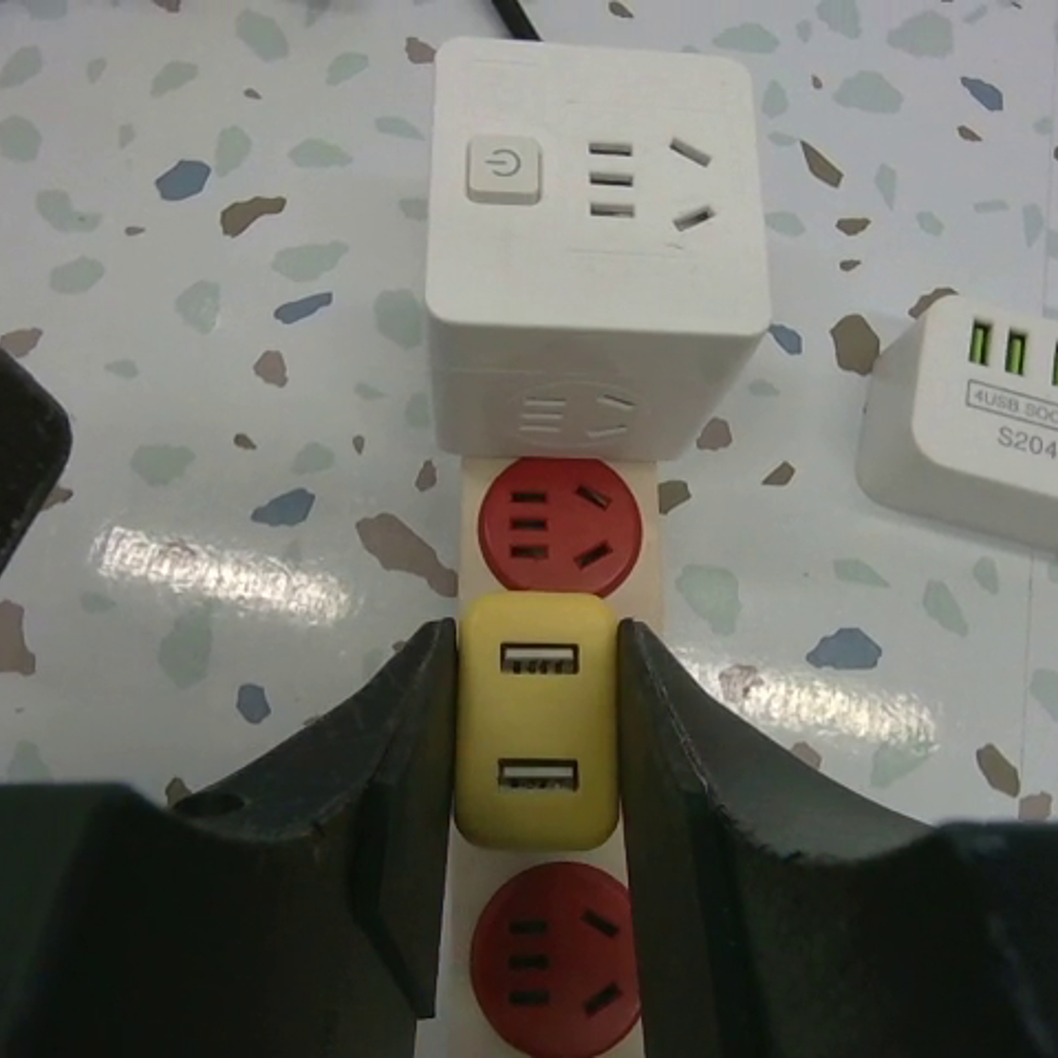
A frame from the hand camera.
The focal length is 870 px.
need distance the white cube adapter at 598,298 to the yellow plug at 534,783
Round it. The segment joining the white cube adapter at 598,298 and the yellow plug at 534,783 has a length of 8 cm.
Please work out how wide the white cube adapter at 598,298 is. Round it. The real width of the white cube adapter at 598,298 is roughly 6 cm.
